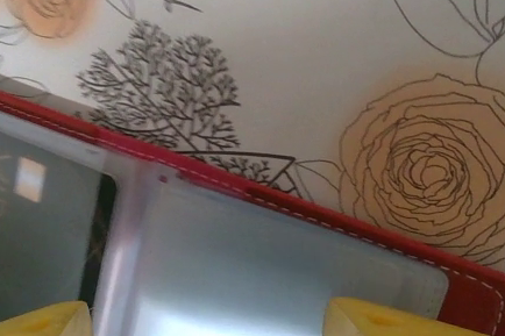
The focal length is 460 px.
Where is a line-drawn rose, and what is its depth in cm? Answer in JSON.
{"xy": [453, 165], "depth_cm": 8.9}
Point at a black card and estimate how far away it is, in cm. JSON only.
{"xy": [31, 208], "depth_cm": 12.7}
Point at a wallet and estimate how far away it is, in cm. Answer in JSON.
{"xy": [207, 272], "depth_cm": 11.1}
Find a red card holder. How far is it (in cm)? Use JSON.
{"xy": [484, 301], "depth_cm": 8.9}
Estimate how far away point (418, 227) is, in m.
0.093
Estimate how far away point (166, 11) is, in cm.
11.0
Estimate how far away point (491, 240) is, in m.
0.088
